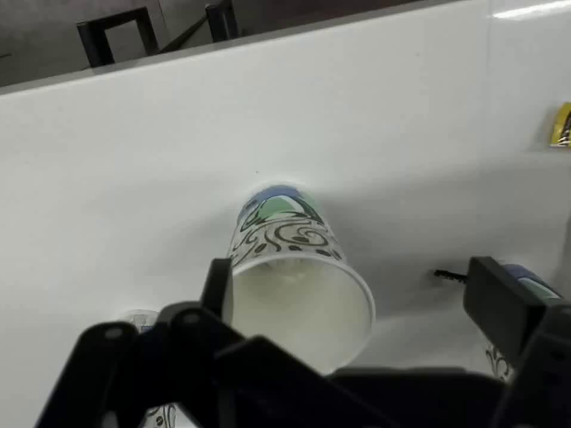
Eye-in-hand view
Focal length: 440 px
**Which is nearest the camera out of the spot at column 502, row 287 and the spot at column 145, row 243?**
spot at column 502, row 287

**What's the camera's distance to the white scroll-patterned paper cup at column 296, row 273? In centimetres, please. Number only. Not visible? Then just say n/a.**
30.8

